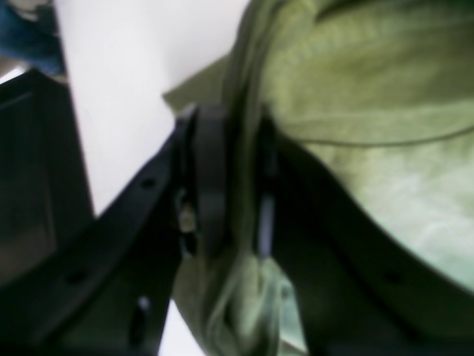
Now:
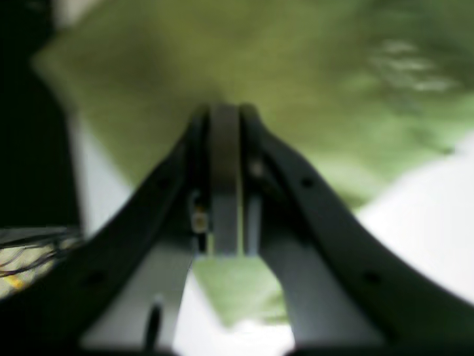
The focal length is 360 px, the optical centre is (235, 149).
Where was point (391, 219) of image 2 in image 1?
hidden
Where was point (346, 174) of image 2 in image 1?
hidden
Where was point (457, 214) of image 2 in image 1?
hidden
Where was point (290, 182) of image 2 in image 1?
on the gripper
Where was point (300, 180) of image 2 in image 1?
on the gripper
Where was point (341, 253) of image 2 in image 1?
on the gripper
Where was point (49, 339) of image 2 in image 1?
on the gripper
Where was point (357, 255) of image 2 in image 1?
on the gripper
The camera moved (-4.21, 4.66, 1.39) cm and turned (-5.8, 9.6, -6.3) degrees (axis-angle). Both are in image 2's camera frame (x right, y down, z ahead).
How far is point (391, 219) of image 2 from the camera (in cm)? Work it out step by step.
Same point in image 1: hidden, so can't triangulate
Depth ≈ 19.9 cm
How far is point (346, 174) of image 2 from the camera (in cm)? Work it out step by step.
Same point in image 1: hidden, so can't triangulate
Depth ≈ 19.2 cm
